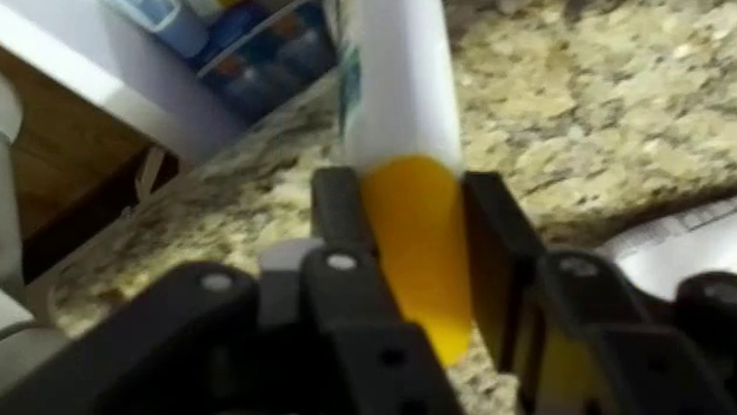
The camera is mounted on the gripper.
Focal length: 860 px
Looking through the camera, pixel (48,85) is about 138.5cm away.
In terms of distance to the camera, between pixel (586,6) and pixel (160,334) the larger belongs to pixel (586,6).
Seen from the camera, pixel (333,197) lies at a depth of 15.2cm.
The camera depth at pixel (520,159) is 32.0cm.
Measured from the camera, pixel (560,61) is 28.4cm away.
